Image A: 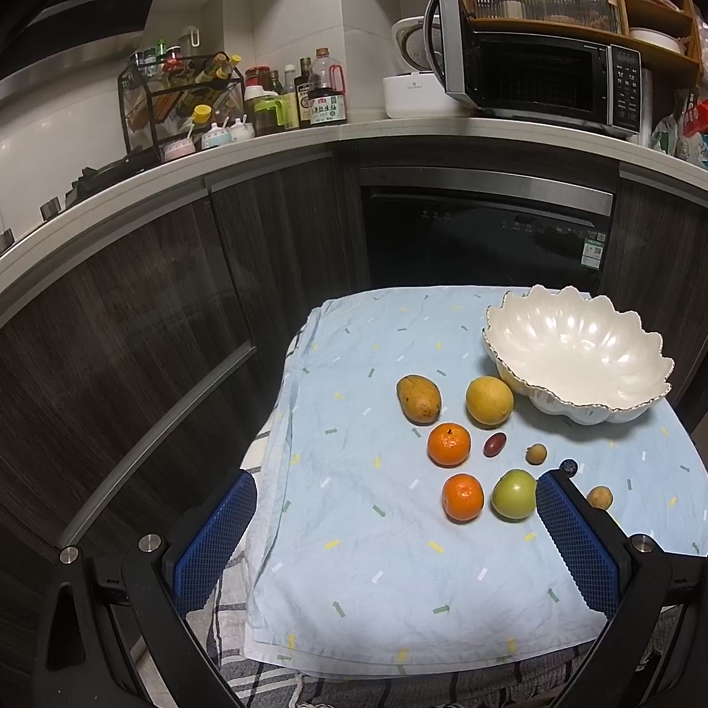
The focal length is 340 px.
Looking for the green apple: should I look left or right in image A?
right
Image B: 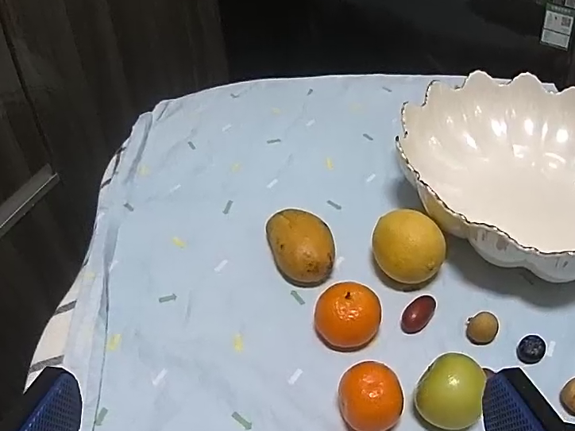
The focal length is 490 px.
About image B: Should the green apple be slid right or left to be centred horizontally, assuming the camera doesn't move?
left
